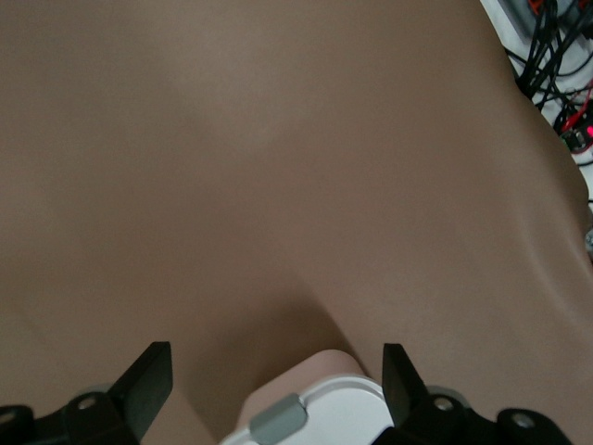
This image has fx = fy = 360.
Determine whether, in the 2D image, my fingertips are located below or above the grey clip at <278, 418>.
Above.
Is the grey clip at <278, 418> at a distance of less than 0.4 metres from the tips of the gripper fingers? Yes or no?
Yes.
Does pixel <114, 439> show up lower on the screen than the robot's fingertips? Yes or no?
Yes.
